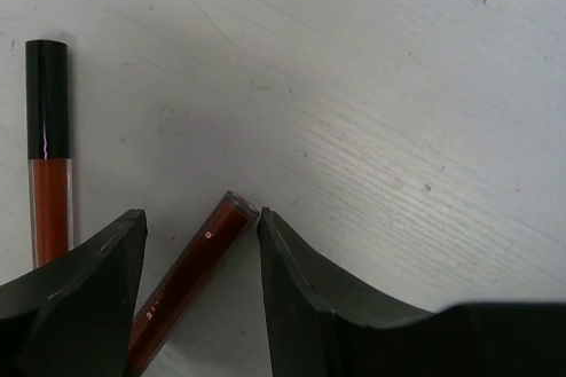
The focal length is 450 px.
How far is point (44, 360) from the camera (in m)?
0.067
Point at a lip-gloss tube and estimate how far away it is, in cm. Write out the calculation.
Position in the image: (48, 115)
Edge pixels: (27, 153), (70, 152)
Apparent span = √((70 - 27)² + (153 - 152)²) = 43 px
Physical span ≈ 1.3 cm
Depth = focal length · physical span / apparent span = 450 · 1.3 / 43 = 13.6 cm
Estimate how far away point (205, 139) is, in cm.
14.9
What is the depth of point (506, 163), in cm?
14.0
